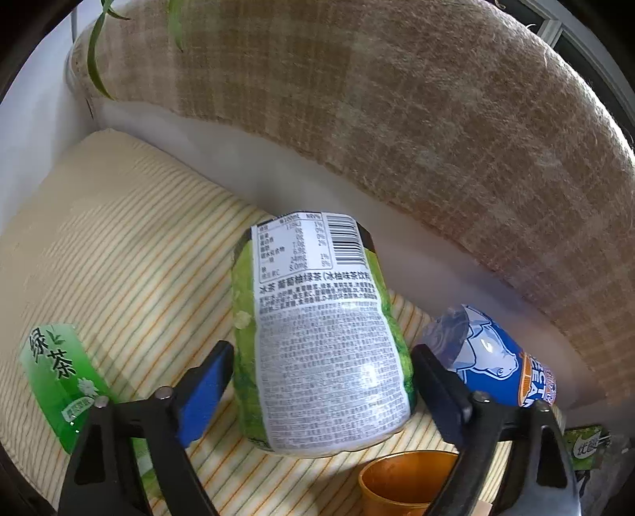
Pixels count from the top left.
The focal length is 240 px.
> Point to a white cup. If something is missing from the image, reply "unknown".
unknown
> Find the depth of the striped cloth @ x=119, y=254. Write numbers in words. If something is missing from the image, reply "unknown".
Six inches
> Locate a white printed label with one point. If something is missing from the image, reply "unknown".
x=322, y=337
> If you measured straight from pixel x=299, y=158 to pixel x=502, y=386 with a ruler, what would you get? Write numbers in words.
Eight inches
